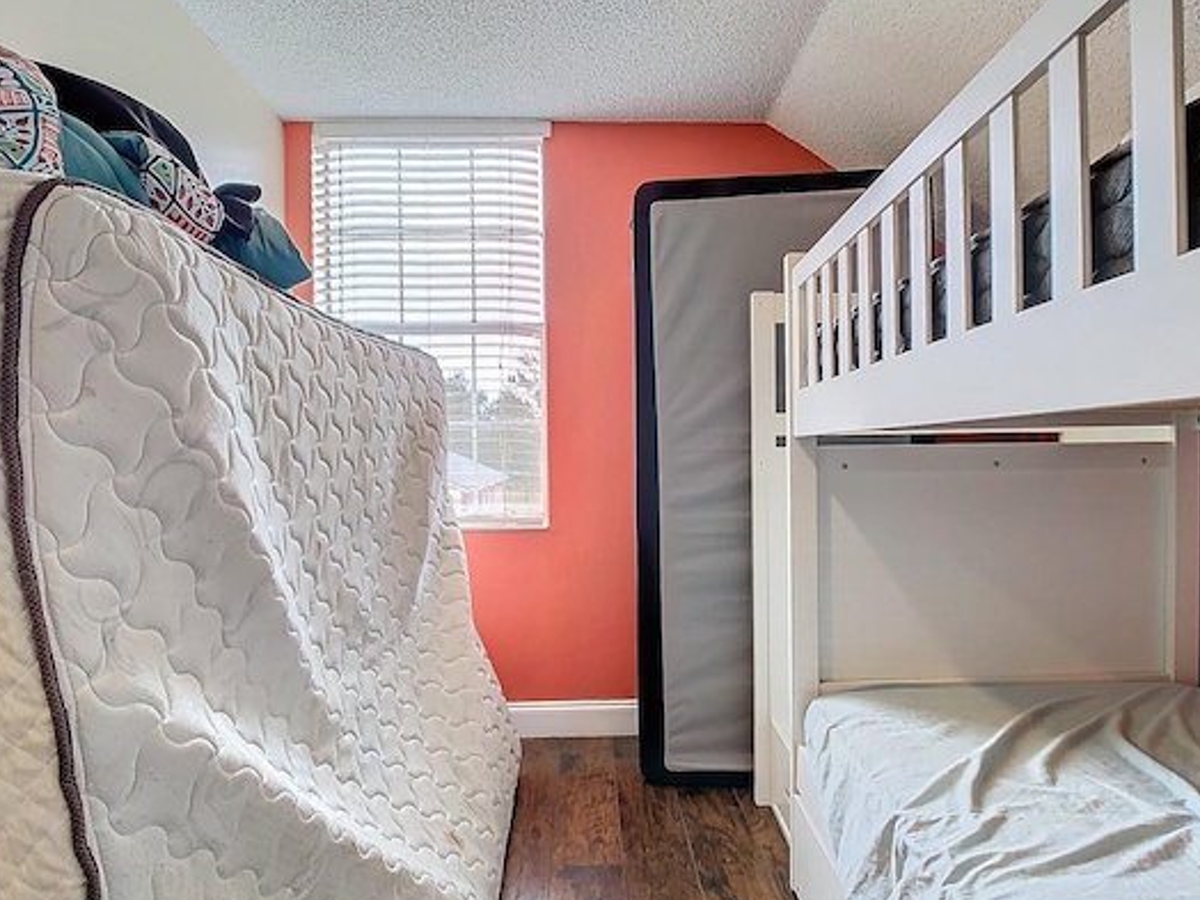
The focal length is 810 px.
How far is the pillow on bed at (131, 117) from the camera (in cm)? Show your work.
Edges: (39, 64), (203, 179)
Real size ≈ 33.3 cm
Apparent size = √((203 − 39)² + (179 − 64)²) = 200 px
Distance from the camera = focal length × real size / apparent size = 810 × 33.3 / 200 = 134.9 cm
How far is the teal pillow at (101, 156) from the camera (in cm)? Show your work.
Edges: (61, 113), (148, 204)
Real size ≈ 18.3 cm
Apparent size = √((148 − 61)² + (204 − 113)²) = 126 px
Distance from the camera = focal length × real size / apparent size = 810 × 18.3 / 126 = 117.6 cm
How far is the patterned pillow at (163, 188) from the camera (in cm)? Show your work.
Edges: (106, 132), (219, 232)
Real size ≈ 24.2 cm
Apparent size = √((219 − 106)² + (232 − 132)²) = 151 px
Distance from the camera = focal length × real size / apparent size = 810 × 24.2 / 151 = 129.8 cm
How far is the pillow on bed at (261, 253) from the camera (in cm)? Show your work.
Edges: (226, 226), (303, 283)
Real size ≈ 19.9 cm
Apparent size = √((303 − 226)² + (283 − 226)²) = 96 px
Distance from the camera = focal length × real size / apparent size = 810 × 19.9 / 96 = 167.9 cm
